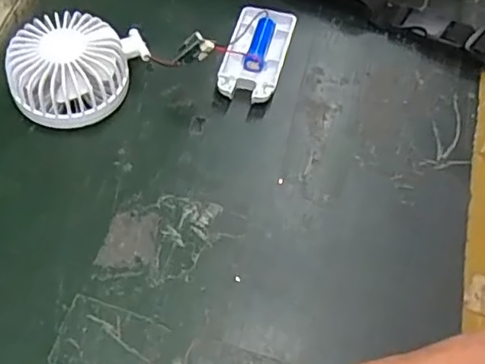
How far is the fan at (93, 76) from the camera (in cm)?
44.0
